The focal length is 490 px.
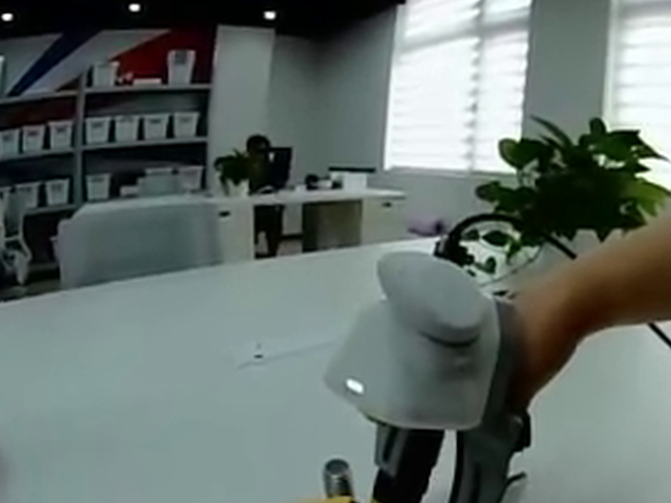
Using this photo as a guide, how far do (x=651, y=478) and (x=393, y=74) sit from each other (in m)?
4.32

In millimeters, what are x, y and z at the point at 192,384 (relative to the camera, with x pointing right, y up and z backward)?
(-181, -150, -561)

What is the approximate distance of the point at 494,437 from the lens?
0.705 feet

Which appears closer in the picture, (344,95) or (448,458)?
(448,458)

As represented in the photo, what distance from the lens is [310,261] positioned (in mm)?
1246

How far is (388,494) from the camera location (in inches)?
10.48

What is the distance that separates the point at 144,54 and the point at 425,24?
9.100ft

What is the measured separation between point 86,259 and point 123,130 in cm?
303.7

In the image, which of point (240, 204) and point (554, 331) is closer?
point (554, 331)

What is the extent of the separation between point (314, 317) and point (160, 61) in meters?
4.60

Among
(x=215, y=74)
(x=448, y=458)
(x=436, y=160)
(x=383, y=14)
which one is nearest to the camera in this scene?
(x=448, y=458)

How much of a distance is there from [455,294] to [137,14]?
207.08 inches

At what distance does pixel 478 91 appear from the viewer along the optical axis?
3372mm

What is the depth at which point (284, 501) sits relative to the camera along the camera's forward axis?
1.132 feet

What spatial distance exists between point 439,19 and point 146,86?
9.136ft

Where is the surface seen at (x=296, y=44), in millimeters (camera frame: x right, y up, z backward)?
(-593, 2348, -5322)

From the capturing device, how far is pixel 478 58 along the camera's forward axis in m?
3.35

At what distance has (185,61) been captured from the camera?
4561 millimetres

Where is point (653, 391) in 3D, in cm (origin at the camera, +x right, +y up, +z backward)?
(36.6, -16.5, -46.5)

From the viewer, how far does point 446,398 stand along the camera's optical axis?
0.624 feet

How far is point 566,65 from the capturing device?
2.54 metres

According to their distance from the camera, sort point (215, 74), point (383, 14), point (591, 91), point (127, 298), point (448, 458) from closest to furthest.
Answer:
point (448, 458)
point (127, 298)
point (591, 91)
point (383, 14)
point (215, 74)

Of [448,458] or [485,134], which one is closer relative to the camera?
[448,458]
